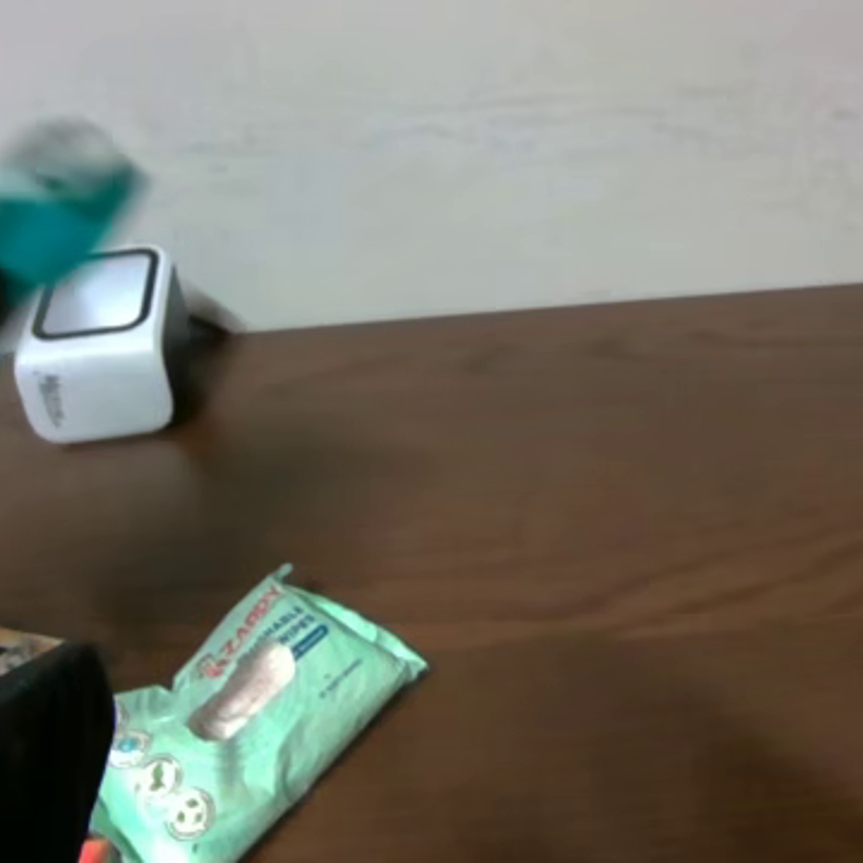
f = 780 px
To set a block down between the wipes pack at (257, 705) and the scanner at (99, 348) in the image, which side of the scanner at (99, 348) should it go on, right or left?
right
Reading this image like a line of Arabic text, which would you reach first, the scanner at (99, 348) or the wipes pack at (257, 705)?
the wipes pack
Going from the bottom of the image toward the top, which do you get to later: the wipes pack at (257, 705) or the scanner at (99, 348)?
the scanner
